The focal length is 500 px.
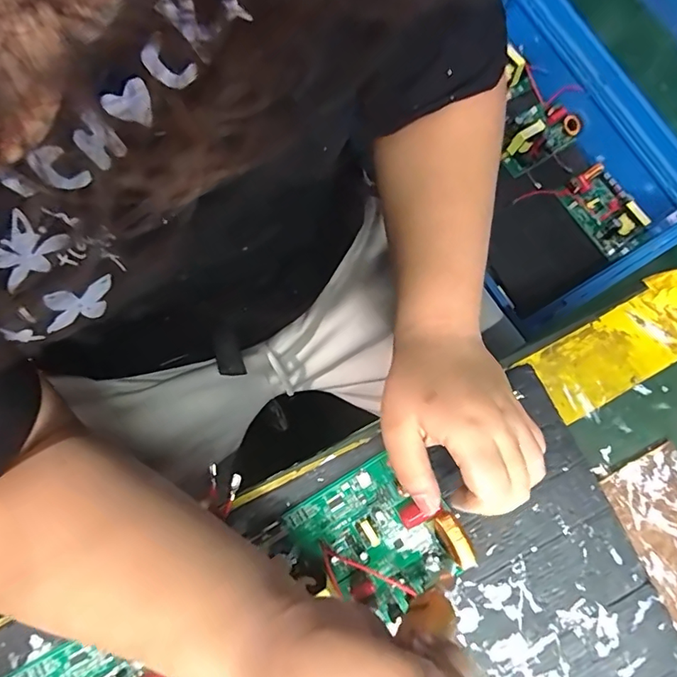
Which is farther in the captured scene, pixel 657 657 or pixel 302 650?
pixel 657 657

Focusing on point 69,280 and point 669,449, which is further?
point 669,449

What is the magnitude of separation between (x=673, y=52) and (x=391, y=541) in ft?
5.501

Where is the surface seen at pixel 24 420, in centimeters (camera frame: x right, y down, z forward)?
(-18.3, 4.8, 29.4)

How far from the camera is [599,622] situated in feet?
1.072

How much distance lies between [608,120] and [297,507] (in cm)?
82.3

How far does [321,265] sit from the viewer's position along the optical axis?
1.477 ft

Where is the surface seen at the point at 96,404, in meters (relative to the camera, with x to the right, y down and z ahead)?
(-0.218, 0.060, 0.456)

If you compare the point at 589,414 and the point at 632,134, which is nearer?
the point at 589,414

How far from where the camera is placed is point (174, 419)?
484 millimetres

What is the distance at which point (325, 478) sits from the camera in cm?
34.9

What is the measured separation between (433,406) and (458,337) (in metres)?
0.058

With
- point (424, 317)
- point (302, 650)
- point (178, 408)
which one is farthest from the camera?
point (178, 408)

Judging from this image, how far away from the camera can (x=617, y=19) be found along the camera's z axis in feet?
4.765

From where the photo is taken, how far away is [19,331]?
29.1 cm

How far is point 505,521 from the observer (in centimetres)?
34.0

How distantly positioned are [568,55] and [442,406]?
2.643 ft

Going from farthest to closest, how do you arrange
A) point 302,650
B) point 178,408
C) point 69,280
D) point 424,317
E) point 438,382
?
point 178,408, point 424,317, point 438,382, point 69,280, point 302,650

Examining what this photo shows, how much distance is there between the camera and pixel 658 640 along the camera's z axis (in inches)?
12.79

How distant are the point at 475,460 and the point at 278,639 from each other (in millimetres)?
150

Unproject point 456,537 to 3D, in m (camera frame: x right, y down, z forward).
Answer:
(0.074, 0.125, 0.307)

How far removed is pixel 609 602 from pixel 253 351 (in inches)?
13.82

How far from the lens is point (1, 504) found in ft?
0.897
